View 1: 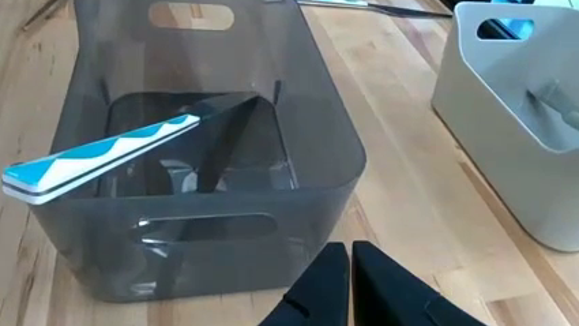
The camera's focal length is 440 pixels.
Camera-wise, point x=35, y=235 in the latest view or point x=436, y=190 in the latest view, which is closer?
point x=35, y=235 in the latest view
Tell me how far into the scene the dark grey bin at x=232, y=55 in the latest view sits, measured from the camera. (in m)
approx. 0.337 m
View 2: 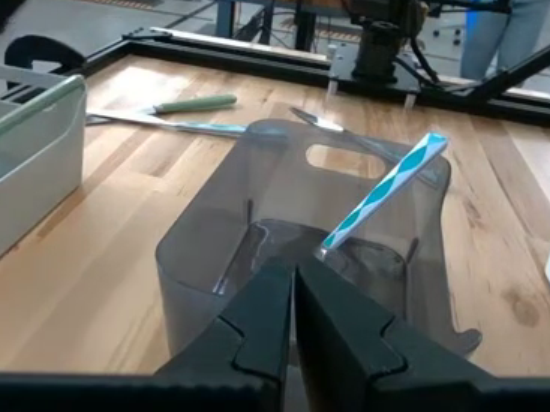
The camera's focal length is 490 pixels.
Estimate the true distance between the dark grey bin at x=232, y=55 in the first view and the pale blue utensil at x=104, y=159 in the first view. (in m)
approx. 0.184 m
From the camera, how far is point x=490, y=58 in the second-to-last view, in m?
approx. 0.384 m
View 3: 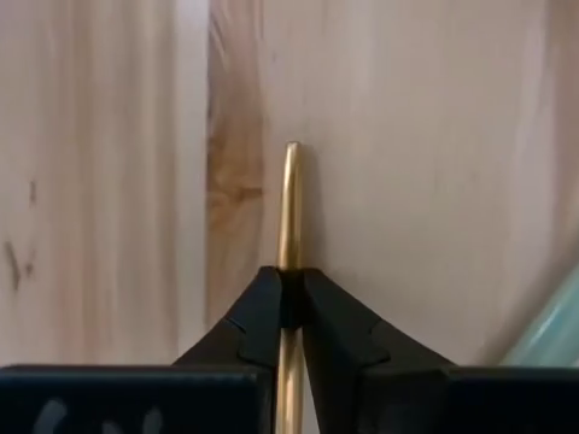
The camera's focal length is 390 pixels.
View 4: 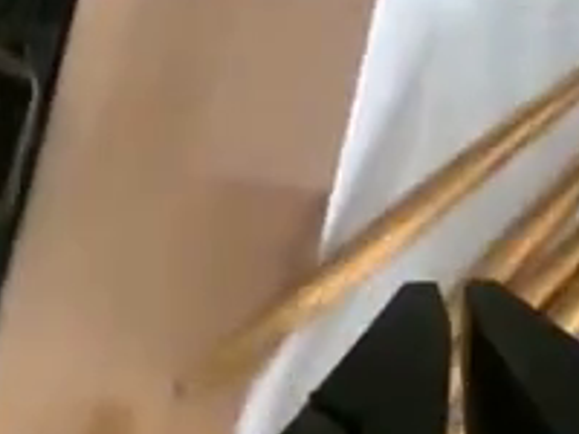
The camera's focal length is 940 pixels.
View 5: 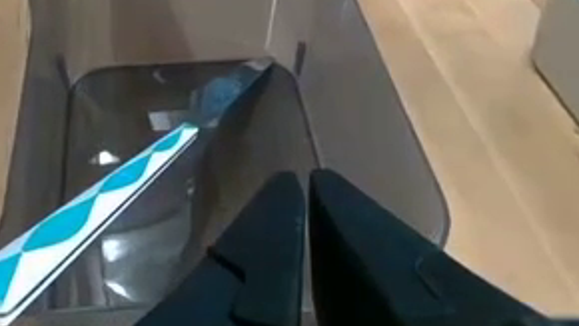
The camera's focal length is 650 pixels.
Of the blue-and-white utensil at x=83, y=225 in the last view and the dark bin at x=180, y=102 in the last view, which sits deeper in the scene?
the dark bin
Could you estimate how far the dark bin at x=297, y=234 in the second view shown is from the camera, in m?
approx. 0.362 m
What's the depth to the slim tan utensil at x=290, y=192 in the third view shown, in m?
approx. 0.089 m
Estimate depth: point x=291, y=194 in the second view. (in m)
approx. 0.357 m
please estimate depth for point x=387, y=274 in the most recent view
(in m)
approx. 0.071 m
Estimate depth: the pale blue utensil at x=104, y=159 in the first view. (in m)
approx. 0.174 m
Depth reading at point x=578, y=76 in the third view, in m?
approx. 0.096 m
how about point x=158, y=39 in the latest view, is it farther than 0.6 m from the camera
no
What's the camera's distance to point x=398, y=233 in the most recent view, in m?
approx. 0.082 m
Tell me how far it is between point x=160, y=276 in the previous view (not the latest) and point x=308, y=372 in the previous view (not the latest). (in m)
approx. 0.051 m
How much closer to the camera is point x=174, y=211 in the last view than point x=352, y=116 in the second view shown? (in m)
0.318 m
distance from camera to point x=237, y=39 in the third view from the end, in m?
approx. 0.082 m
